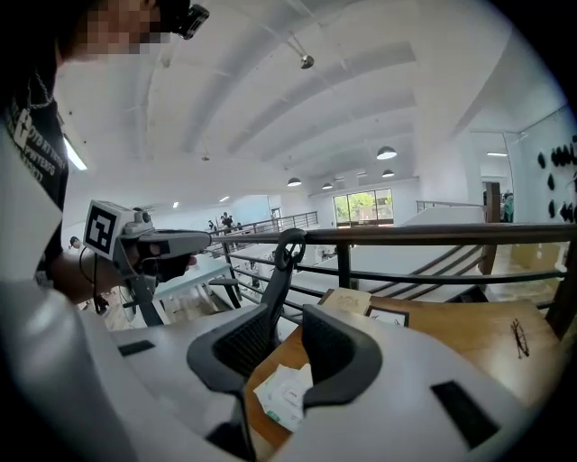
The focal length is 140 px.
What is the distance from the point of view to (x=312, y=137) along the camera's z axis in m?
3.673

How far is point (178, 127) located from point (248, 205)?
3778 mm

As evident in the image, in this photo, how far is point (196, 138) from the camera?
272.2cm

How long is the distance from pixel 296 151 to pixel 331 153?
1414 mm

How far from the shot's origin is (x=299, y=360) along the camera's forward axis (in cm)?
30.5

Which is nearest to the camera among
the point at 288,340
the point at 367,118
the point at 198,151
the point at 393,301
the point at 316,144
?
the point at 288,340

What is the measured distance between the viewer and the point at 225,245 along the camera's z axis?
5.073 ft

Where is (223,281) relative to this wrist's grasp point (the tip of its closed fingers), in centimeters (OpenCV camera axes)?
(-49.7, 30.1, 85.4)

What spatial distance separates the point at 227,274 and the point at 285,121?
3898mm

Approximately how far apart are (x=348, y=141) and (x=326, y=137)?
843 millimetres

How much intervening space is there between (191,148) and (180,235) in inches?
182.00

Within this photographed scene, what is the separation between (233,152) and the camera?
4.067 meters

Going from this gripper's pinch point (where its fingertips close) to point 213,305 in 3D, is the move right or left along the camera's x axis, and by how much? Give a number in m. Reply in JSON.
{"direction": "left", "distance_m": 1.148}

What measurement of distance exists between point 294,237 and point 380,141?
18.461 feet

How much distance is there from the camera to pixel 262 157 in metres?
4.713

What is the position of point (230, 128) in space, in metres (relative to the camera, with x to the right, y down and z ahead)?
(-1.547, -2.821, 2.913)

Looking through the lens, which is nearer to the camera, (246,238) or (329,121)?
(246,238)

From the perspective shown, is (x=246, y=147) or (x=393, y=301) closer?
(x=393, y=301)

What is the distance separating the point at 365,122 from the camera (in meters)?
2.930

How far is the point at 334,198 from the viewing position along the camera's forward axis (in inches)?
249.55

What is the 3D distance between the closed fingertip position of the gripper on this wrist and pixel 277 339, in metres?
0.798

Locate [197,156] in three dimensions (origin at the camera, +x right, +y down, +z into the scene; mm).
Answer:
(-2925, -2528, 3560)

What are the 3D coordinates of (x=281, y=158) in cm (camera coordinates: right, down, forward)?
(-27.2, -296.5, 486.4)

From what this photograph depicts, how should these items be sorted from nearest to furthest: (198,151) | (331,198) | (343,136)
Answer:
1. (198,151)
2. (343,136)
3. (331,198)

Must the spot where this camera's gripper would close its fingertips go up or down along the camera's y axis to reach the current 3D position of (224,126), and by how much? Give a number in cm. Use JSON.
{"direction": "up", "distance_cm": 284.3}

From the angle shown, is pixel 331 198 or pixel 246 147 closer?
pixel 246 147

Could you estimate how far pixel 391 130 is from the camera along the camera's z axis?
3076 millimetres
